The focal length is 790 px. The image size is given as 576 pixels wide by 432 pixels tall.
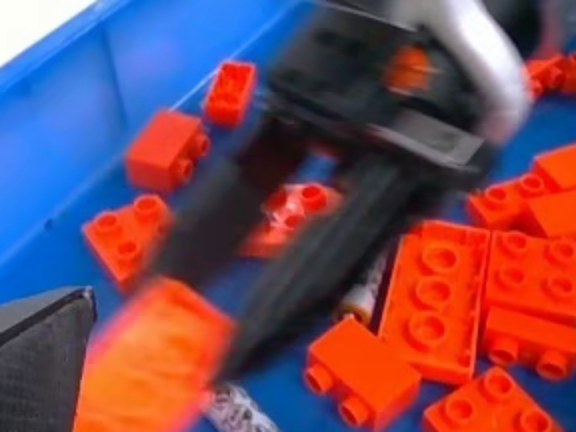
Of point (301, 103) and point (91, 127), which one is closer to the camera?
point (301, 103)

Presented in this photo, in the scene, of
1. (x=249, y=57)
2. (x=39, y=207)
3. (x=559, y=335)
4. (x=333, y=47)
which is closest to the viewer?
(x=333, y=47)

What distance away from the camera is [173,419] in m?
0.176

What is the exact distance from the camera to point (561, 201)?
10.61 inches

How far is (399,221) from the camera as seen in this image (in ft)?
0.664

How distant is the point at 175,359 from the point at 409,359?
0.080 m

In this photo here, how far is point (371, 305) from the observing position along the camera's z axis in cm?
24.5

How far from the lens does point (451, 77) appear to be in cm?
19.4

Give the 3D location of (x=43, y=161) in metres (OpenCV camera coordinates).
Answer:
(-0.086, -0.019, 0.278)

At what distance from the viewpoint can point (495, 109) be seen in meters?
0.194

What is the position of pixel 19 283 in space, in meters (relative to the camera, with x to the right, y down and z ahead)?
(-0.091, 0.023, 0.267)

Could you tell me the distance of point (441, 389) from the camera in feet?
0.765

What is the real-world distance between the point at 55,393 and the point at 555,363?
0.586 feet

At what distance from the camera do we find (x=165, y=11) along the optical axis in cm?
30.5

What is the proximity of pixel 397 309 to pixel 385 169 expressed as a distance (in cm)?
6.6

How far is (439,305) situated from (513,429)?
1.74 inches

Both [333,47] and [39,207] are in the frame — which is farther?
[39,207]

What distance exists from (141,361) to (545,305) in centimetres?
12.7

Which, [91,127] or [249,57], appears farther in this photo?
[249,57]

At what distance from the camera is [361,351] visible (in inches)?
9.01

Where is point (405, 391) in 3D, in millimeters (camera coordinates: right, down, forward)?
(33, 50, 220)

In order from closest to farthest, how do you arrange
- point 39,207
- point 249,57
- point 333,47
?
point 333,47, point 39,207, point 249,57
